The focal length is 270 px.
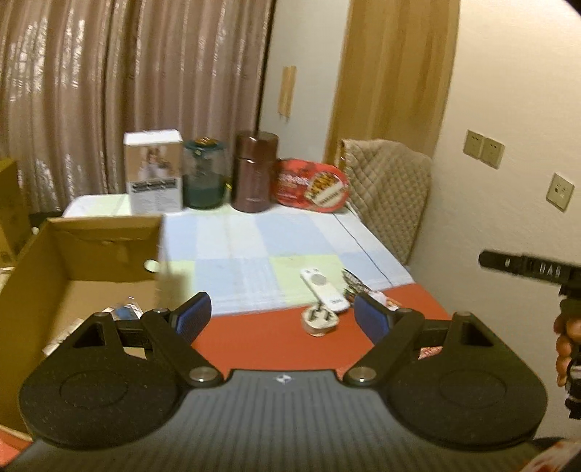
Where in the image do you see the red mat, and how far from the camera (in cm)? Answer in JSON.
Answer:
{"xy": [261, 337], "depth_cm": 37.5}

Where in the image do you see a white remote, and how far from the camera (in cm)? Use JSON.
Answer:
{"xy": [324, 288], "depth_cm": 46.4}

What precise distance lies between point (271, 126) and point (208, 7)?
0.787m

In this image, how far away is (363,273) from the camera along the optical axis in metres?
0.538

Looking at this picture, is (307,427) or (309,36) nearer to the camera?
(307,427)

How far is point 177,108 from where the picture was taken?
128.6cm

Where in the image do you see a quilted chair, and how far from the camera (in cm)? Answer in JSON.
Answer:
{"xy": [388, 185], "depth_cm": 87.8}

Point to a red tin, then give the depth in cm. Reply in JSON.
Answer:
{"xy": [312, 185], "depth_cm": 72.3}

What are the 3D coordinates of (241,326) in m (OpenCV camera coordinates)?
(-0.063, 0.145, 0.388)

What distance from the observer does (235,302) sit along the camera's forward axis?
428 mm

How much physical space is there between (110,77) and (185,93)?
438 millimetres

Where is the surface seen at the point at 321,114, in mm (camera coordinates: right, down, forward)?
(124, -376, 817)

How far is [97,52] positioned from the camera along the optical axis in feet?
3.098

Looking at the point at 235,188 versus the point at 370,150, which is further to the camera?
the point at 370,150

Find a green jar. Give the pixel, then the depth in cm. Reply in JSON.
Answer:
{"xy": [203, 174], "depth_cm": 62.5}

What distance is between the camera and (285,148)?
44.51 inches

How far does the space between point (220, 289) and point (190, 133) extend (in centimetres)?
121.5

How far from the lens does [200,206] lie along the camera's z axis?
2.172 feet

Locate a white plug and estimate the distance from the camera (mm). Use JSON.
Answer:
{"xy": [319, 321], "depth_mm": 393}

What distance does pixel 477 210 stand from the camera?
797 mm

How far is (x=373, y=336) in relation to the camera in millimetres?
111

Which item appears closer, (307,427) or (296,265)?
(307,427)

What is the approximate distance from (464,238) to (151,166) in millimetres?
1043
